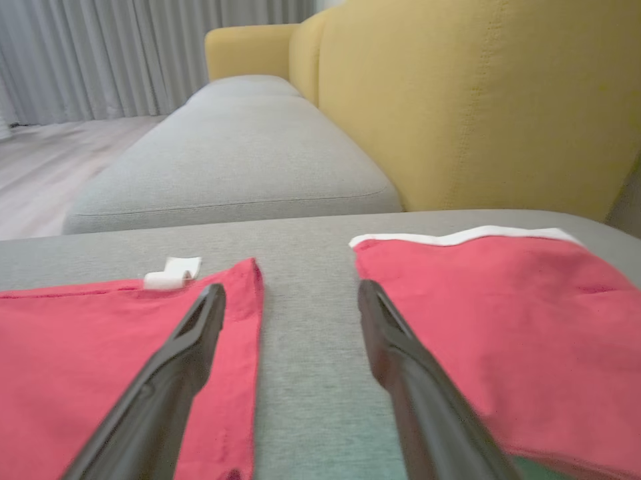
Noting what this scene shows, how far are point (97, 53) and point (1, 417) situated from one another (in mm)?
3770

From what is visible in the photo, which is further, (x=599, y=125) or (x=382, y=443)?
(x=599, y=125)

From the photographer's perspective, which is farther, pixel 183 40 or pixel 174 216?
pixel 183 40

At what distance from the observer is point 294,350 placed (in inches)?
6.98

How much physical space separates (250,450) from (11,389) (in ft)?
0.42

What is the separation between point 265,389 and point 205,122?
2.726ft

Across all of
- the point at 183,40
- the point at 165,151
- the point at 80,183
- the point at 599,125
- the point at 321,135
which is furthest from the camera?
the point at 183,40

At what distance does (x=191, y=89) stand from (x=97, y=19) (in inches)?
36.79

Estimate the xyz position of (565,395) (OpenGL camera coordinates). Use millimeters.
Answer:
(97, -62, -132)

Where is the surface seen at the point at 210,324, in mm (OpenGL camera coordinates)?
(-30, -23, -87)

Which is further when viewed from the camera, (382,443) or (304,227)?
(304,227)

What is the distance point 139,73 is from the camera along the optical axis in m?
3.02

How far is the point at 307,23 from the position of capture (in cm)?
167.6

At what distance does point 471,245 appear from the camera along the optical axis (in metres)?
0.22

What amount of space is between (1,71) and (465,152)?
162.42 inches

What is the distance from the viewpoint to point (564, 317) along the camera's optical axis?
168mm

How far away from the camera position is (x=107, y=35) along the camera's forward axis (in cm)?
284.2

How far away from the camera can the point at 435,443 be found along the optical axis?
6.0 centimetres

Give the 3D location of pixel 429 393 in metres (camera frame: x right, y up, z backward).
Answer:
(0.023, -0.032, -0.068)

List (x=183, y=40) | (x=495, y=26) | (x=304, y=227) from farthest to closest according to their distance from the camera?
(x=183, y=40), (x=495, y=26), (x=304, y=227)

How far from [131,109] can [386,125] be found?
333.6cm

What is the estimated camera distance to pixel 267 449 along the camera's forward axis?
0.427ft

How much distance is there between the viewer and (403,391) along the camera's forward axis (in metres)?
0.07
